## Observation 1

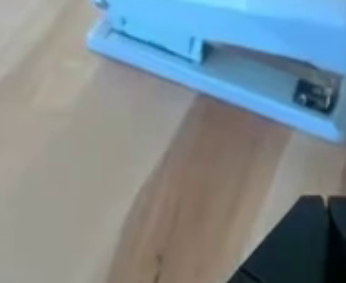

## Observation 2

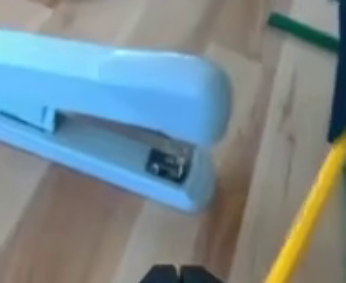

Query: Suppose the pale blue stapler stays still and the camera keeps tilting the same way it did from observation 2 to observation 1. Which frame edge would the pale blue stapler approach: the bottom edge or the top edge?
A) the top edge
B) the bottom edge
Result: A
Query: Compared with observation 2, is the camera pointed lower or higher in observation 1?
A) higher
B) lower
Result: B
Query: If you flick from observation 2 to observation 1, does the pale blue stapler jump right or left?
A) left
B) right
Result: B
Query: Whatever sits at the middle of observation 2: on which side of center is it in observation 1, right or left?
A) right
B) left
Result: A
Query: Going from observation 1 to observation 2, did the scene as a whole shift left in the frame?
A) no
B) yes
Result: B
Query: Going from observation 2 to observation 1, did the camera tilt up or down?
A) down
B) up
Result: A
